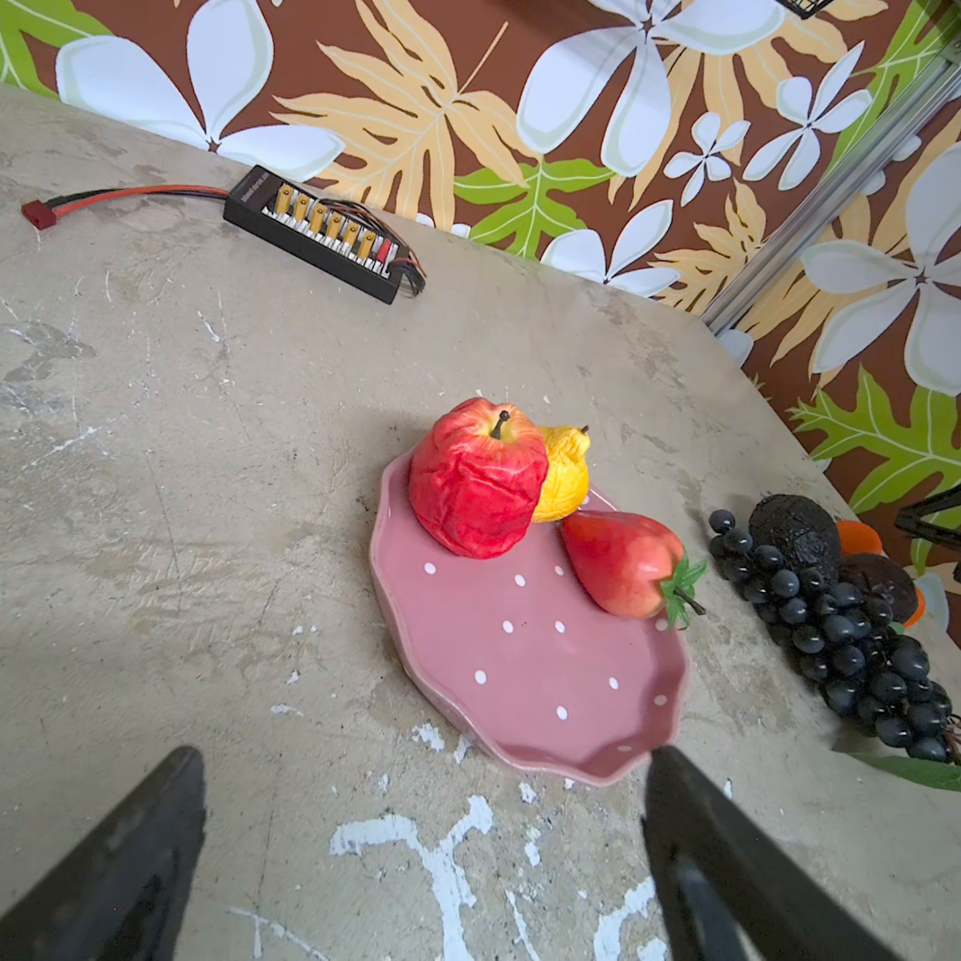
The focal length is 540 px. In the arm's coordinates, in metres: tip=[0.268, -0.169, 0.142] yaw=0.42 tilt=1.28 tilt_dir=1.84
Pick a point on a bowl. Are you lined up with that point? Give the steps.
Bowl: at (526, 665)
Spot straight below the gripper: (253, 903)
Offset right in the picture ≈ 0.114 m
Offset up in the picture ≈ 0.096 m
Picture right, in the arm's axes = (cos(yaw), sin(yaw)) = (cos(0.42), sin(0.42)) = (0.913, 0.408)
Picture up, in the arm's axes = (-sin(yaw), cos(yaw)) = (-0.408, 0.913)
Move = offset right · picture right + offset up · picture up = 0.114 · (0.913, 0.408) + 0.096 · (-0.408, 0.913) = (0.065, 0.134) m
New position = tip + move = (0.268, -0.169) + (0.065, 0.134) = (0.333, -0.035) m
Length of the move = √(0.065² + 0.134²) = 0.149 m
Lined up (within 0.02 m)? 0.149 ≥ 0.02, so no
